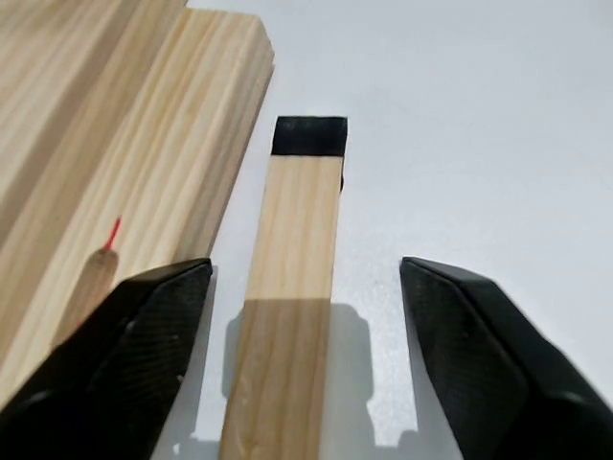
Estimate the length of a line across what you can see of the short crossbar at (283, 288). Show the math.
Real span ≈ 2.7 cm
Opposite edges: (247, 285), (331, 293)
Apparent span = √((331 - 247)² + (293 - 285)²) = 84 px
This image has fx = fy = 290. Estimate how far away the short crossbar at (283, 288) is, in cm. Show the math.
Depth = focal length × real span / apparent span = 290 × 2.7 / 84 = 9.3 cm
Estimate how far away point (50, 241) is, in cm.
9.4
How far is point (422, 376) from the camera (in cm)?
8.8
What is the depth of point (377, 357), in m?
0.09
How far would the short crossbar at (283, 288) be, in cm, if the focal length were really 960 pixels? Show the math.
Depth = focal length × real span / apparent span = 960 × 2.7 / 84 = 30.9 cm
